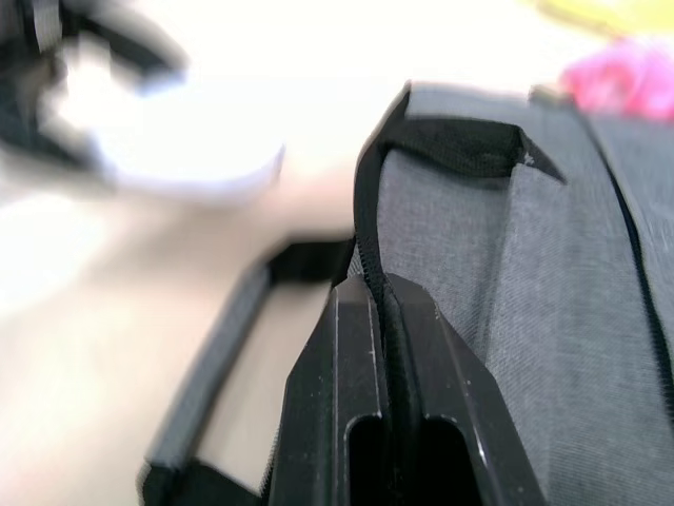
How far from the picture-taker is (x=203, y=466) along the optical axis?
14.0 centimetres

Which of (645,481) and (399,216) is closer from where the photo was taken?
(645,481)

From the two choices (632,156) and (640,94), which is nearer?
(632,156)

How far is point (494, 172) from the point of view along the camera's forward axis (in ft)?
0.449

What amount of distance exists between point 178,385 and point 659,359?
0.158 m

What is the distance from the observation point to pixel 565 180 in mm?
139

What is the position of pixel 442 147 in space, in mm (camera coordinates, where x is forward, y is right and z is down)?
(140, 37, -35)

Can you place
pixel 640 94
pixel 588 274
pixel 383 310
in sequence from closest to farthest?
1. pixel 383 310
2. pixel 588 274
3. pixel 640 94

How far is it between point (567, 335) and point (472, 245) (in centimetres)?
3.3

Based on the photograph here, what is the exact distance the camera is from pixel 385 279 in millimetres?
87

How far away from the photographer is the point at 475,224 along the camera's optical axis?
0.123 meters

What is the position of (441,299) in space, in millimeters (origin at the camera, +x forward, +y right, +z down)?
(103, 26, 12)

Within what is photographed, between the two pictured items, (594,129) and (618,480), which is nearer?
(618,480)

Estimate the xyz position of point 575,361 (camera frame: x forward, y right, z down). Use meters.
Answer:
(0.097, 0.057, 0.026)

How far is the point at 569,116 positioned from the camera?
0.179 meters

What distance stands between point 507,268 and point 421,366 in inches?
2.22

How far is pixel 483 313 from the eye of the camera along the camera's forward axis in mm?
100

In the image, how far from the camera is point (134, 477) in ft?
0.465

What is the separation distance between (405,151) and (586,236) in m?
0.061

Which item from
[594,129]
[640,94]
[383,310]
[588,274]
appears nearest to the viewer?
[383,310]

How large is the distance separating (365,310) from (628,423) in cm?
6.8

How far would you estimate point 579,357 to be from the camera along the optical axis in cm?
9.7

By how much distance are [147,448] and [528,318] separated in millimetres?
136
